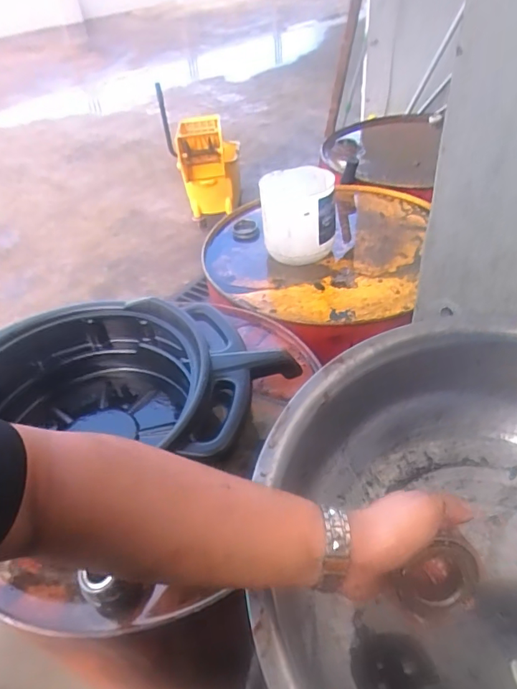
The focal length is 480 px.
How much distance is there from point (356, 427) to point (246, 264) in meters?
0.54

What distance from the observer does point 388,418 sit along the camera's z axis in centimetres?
60.1

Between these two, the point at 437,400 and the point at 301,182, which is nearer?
the point at 437,400

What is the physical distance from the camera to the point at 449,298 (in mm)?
614

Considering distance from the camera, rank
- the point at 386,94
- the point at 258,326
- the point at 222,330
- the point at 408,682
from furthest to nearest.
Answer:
the point at 386,94 > the point at 258,326 > the point at 222,330 > the point at 408,682

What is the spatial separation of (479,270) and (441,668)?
42.6 cm

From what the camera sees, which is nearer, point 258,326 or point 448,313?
point 448,313

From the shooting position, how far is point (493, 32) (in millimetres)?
425

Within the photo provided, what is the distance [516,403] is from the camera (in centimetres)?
60.2

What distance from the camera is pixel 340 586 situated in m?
0.36

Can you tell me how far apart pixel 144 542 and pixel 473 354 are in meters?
0.44

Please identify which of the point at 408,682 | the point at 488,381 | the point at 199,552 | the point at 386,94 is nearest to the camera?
the point at 199,552

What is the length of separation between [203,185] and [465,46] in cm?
237.8

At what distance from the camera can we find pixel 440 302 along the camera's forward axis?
2.048 ft

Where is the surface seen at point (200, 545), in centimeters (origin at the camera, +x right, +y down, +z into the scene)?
(-4.1, 14.3, 34.2)

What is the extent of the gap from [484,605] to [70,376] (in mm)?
657

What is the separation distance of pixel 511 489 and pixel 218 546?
40.8 cm

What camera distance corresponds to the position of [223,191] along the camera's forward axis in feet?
8.80

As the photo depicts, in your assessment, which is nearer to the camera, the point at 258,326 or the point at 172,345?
the point at 172,345

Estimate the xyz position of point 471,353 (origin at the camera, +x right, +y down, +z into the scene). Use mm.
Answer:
(261, 11, 588)

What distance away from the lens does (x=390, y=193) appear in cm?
119.5

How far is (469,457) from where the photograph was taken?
0.61m

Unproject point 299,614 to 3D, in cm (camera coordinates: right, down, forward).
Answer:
(4.1, 26.9, 47.9)
